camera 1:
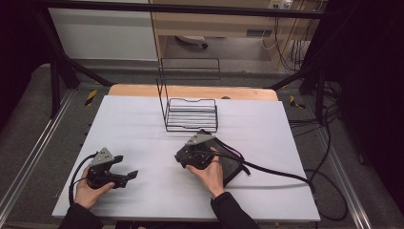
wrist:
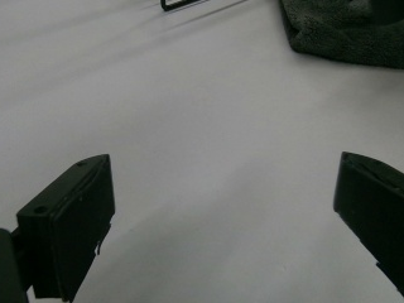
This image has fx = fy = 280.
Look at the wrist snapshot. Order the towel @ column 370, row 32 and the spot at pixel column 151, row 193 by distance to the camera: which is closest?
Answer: the spot at pixel column 151, row 193
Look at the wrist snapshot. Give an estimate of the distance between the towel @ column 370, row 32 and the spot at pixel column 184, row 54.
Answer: 149 mm
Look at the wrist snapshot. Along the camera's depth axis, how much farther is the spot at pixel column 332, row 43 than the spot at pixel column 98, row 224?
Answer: 136 mm
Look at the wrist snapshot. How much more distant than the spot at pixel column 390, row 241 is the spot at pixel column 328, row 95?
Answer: 128 mm
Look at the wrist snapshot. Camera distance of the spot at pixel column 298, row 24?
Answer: 229 mm
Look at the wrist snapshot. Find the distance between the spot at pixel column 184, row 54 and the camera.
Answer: 211 mm
